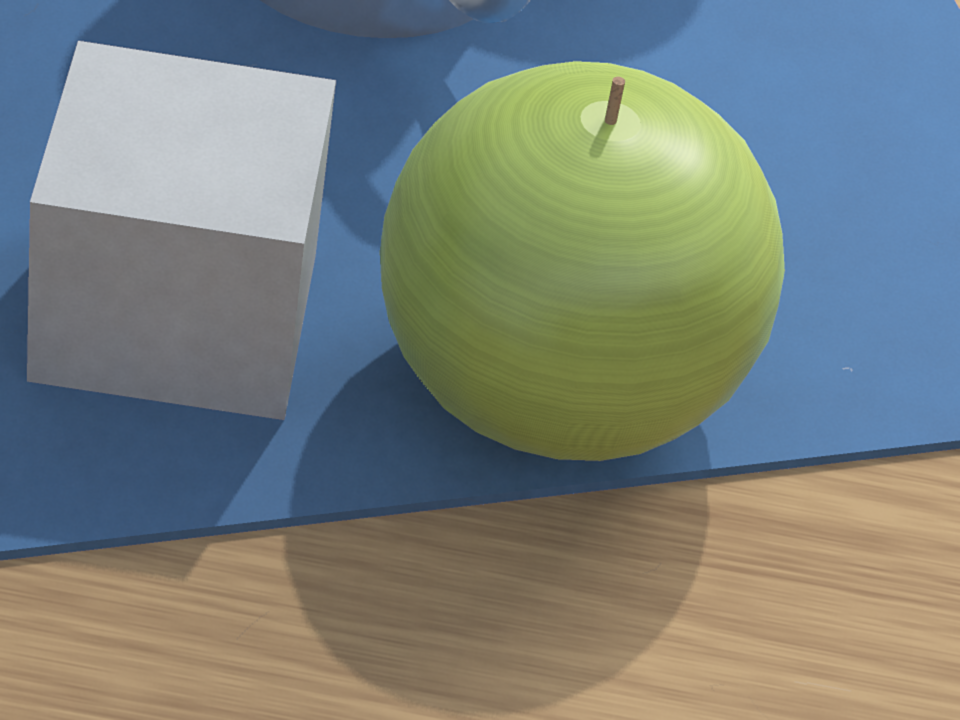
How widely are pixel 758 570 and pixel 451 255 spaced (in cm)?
9.5

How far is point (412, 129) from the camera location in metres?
0.661

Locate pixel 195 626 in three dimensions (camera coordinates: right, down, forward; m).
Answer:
(-0.055, 0.052, 0.554)

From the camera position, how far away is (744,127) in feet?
2.220

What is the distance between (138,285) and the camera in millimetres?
568

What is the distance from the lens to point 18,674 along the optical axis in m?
0.541

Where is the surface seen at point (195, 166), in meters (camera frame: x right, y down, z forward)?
(-0.057, -0.039, 0.567)

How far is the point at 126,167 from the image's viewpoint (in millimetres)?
565

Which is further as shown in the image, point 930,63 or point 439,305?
point 930,63

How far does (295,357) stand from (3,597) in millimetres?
85

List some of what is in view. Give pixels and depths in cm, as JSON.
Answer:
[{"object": "block", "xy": [176, 229], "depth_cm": 55.6}]

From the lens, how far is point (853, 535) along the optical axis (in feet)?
1.945

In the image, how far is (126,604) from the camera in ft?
1.824

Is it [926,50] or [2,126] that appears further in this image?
[926,50]

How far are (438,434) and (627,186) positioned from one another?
0.258 feet

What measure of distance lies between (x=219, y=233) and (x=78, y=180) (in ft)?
0.100

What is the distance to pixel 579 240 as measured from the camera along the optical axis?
54.1cm
